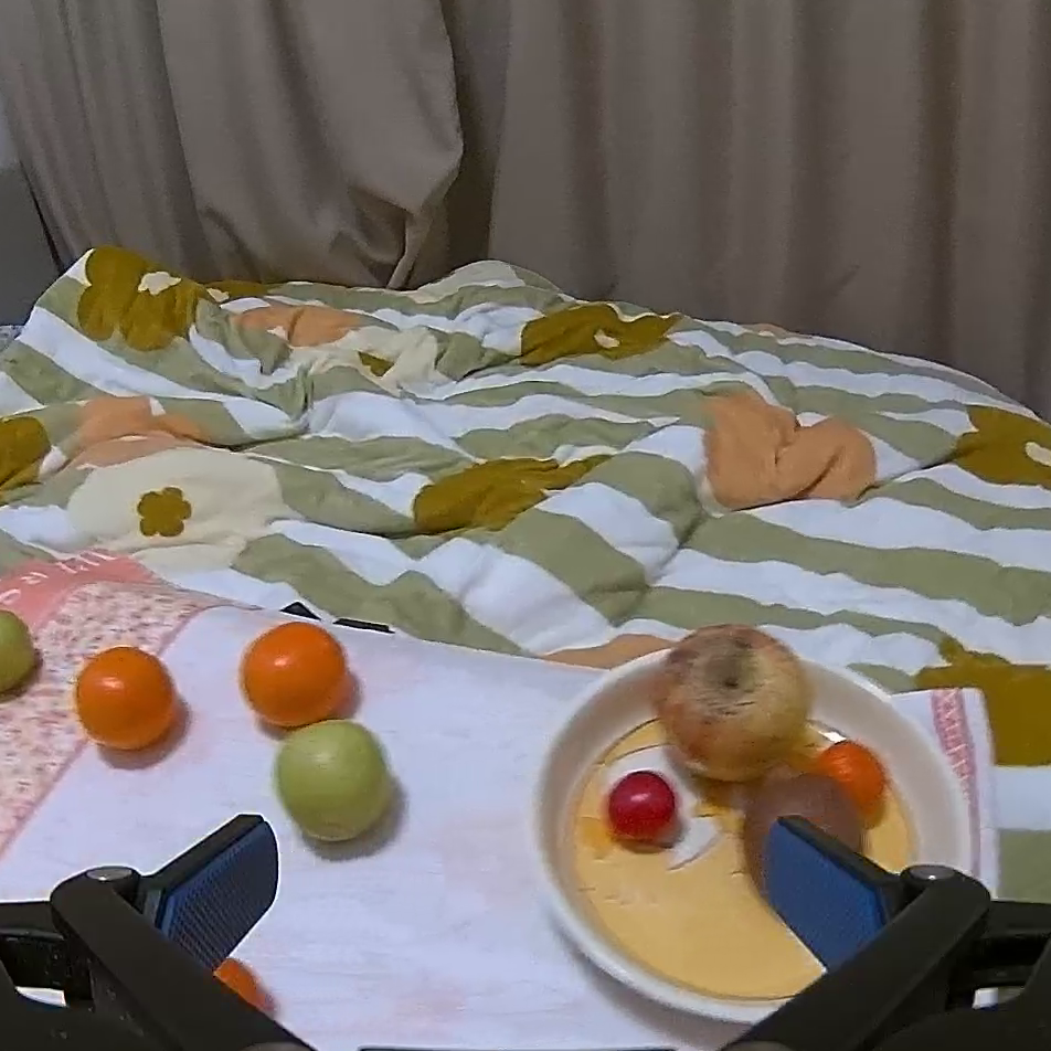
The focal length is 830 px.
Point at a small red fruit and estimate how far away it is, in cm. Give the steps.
Location: (640, 804)
Edges: (641, 770), (641, 842)
Apparent size = 842 − 770 = 72 px
Physical size ≈ 3.2 cm
Distance = focal length × physical size / apparent size = 830 × 3.2 / 72 = 36.9 cm
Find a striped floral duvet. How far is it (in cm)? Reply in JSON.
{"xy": [503, 448], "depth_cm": 97.8}
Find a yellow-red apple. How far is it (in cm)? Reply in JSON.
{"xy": [734, 702], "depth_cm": 34.7}
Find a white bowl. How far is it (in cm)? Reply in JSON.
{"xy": [934, 768], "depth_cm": 34.6}
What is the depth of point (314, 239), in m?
1.37
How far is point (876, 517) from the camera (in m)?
0.84
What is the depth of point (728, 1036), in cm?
29.2
